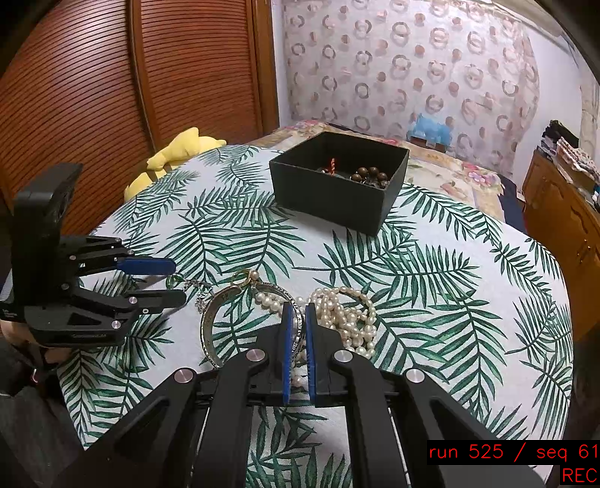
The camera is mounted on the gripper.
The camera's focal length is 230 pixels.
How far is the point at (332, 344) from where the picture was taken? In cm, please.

approximately 9.0 centimeters

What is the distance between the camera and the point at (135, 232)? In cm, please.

approximately 26.4 centimeters

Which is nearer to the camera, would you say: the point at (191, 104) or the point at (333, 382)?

the point at (333, 382)

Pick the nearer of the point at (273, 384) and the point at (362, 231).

the point at (273, 384)

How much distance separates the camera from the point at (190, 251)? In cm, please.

approximately 23.0 centimeters

